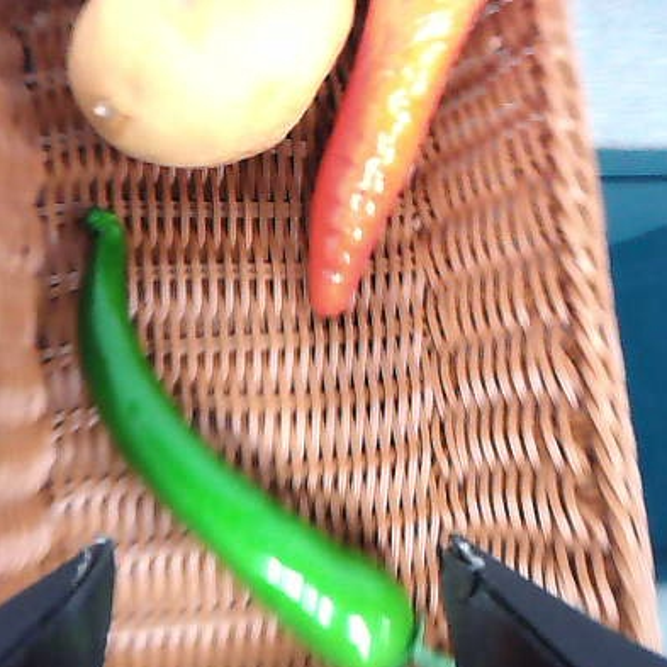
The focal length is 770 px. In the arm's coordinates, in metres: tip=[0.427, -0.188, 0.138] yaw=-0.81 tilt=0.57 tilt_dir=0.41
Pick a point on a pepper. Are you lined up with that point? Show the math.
Pepper: pixel (219, 511)
Spot straight below the gripper: (214, 557)
Error right in the picture ~ 0.000 m
Error up in the picture ~ 0.012 m
Picture right, in the arm's axes = (cos(yaw), sin(yaw)) = (cos(-0.81), sin(-0.81)) = (0.689, -0.724)
Picture up, in the arm's axes = (-sin(yaw), cos(yaw)) = (0.724, 0.689)
Move = error right * picture right + error up * picture up = 0.000 * (0.689, -0.724) + 0.012 * (0.724, 0.689) = (0.009, 0.008) m
Goal = tip + move = (0.427, -0.188) + (0.009, 0.008) = (0.436, -0.180) m
Distance to move = sqrt(0.009**2 + 0.008**2) = 0.012 m
Lined up (within 0.02 m)? 0.012 < 0.02, so yes
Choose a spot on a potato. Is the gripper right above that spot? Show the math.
Potato: pixel (204, 72)
Spot straight below the gripper: (214, 557)
Error right in the picture ~ -0.009 m
Error up in the picture ~ 0.126 m
Picture right, in the arm's axes = (cos(yaw), sin(yaw)) = (cos(-0.81), sin(-0.81)) = (0.689, -0.724)
Picture up, in the arm's axes = (-sin(yaw), cos(yaw)) = (0.724, 0.689)
Move = error right * picture right + error up * picture up = -0.009 * (0.689, -0.724) + 0.126 * (0.724, 0.689) = (0.085, 0.093) m
Goal = tip + move = (0.427, -0.188) + (0.085, 0.093) = (0.512, -0.095) m
Distance to move = sqrt(0.085**2 + 0.093**2) = 0.126 m
Lined up (within 0.02 m)? 0.126 >= 0.02, so no
